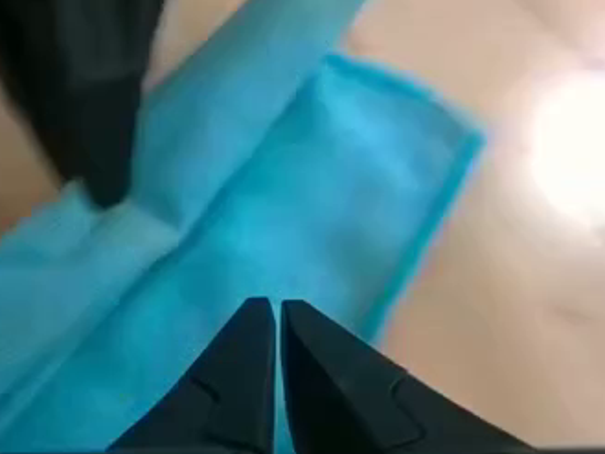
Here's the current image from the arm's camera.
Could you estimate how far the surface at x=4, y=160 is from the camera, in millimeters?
About 180 millimeters from the camera.
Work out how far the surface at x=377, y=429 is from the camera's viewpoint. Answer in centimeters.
6.4 centimeters or so.
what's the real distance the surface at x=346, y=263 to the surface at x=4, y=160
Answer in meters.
I get 0.112 meters.
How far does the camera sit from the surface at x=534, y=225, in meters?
It's 0.211 meters away.
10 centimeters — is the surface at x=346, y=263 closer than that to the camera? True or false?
false
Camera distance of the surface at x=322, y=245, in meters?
0.176 meters, roughly.
